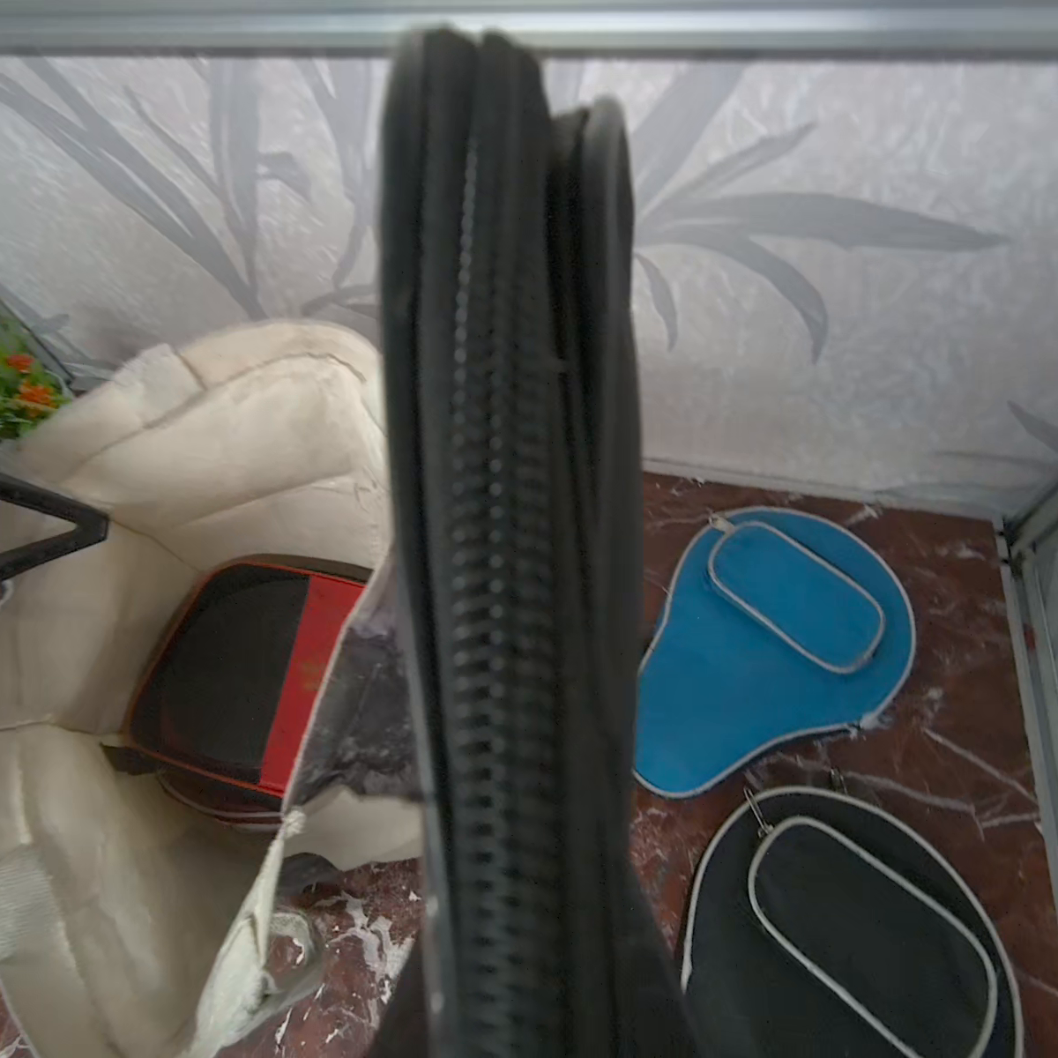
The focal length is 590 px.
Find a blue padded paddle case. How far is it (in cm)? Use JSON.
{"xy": [760, 677], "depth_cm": 48.6}
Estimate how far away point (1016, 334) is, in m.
0.460
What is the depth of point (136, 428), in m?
0.366
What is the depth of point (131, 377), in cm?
34.6
